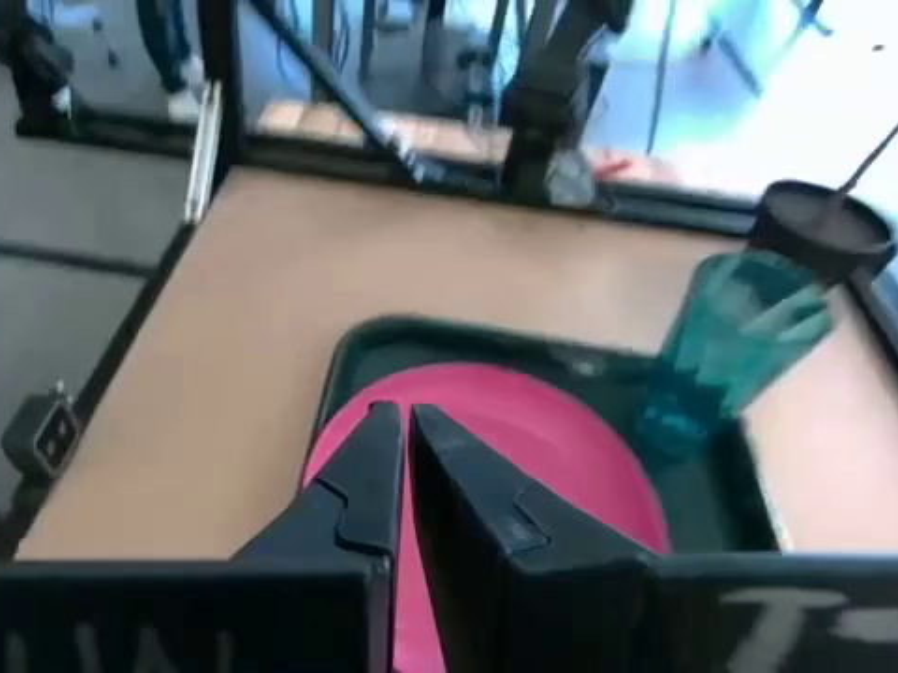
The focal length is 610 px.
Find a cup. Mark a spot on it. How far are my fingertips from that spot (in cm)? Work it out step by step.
Where the fingertips would meet: at (419, 441), depth ≈ 10.9 cm
Cup: at (777, 333), depth ≈ 43.1 cm
Ahead = object depth - fingertip depth = 43.1 - 10.9 = 32.2 cm
Right of the fingertips ≈ 29.0 cm
Down from the fingertips ≈ -2.2 cm
Distance = √(ahead² + right² + down²) = √(32.2² + 29.0² + (-2.2)²) = 43.4 cm
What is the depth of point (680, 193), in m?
0.799
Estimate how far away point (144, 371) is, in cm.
55.1
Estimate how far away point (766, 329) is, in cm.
43.9
